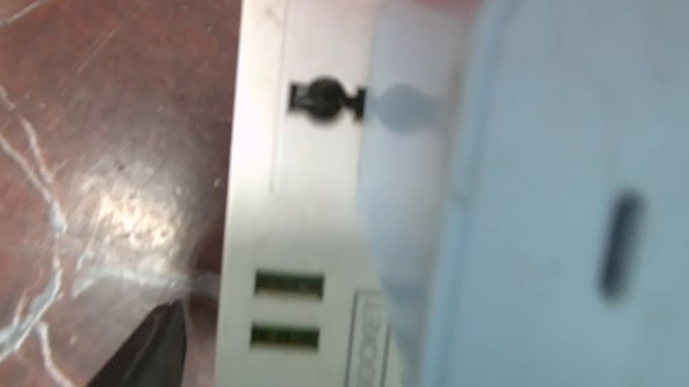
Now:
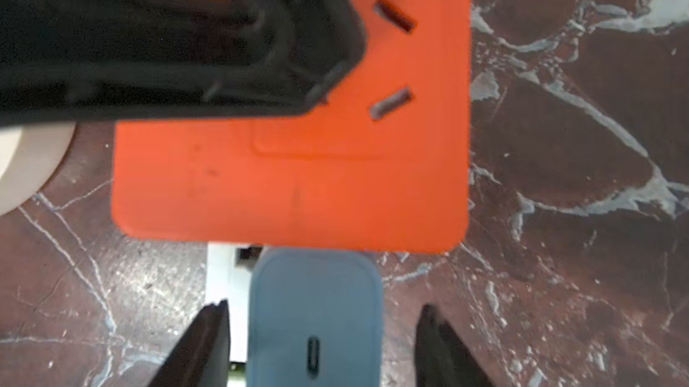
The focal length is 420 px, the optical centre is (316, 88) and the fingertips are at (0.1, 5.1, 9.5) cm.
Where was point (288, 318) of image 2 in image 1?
[561, 146]
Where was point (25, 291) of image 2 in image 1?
out of view
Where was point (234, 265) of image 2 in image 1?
[286, 111]
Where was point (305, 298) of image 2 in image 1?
[627, 85]
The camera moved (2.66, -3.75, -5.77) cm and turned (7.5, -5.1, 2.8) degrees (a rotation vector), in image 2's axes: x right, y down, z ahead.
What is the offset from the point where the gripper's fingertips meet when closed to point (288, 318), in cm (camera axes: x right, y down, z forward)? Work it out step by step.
Same point in image 1: (561, 146)
Lens distortion: small
Corrected for the turn = (561, 146) rotated by (-7.5, 5.1, -2.8) degrees = (626, 194)
Parallax in x = 626 − 288 = 338 px
Pixels from centre = 626 − 316 = 310 px
Depth = (focal length × move right − pixels from centre × move ahead) ÷ parallax = (420 × 2.66 − 310 × (-5.77)) ÷ 338 = (1117.2 − (-1788.7)) ÷ 338 = 2905.9 ÷ 338 = 8.6 cm
Right of the camera ≈ -0.6 cm
Down from the camera ≈ 4.4 cm
Offset = (right, down, depth) − fingertips = (-0.6, 4.4, 8.6) − (0.1, 5.1, 9.5) = (-0.7, -0.7, -0.9) cm
Between the fingers? yes
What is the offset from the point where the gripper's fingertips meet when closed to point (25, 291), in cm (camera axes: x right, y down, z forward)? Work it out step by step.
Same point in image 1: out of view, so can't triangulate
Depth by eye ≈ 16.3 cm
Right of the camera ≈ -11.3 cm
Down from the camera ≈ 7.4 cm
Offset = (right, down, depth) − fingertips = (-11.3, 7.4, 16.3) − (0.1, 5.1, 9.5) = (-11.4, 2.3, 6.8) cm
Between the fingers? no
